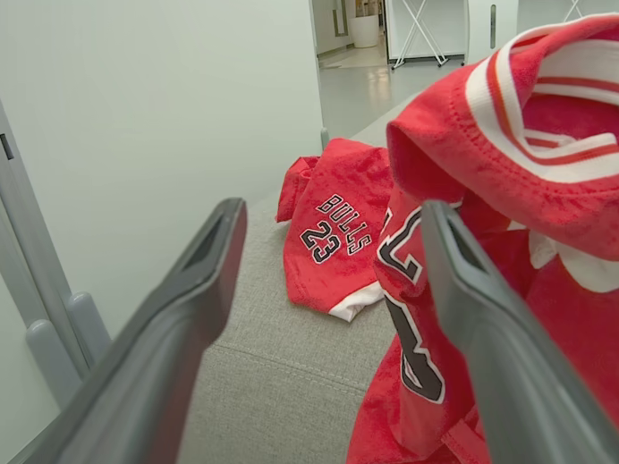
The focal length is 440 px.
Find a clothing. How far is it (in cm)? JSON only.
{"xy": [338, 182], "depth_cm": 41.3}
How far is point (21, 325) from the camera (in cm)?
59.4
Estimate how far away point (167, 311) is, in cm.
7.1
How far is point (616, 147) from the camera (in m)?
0.159
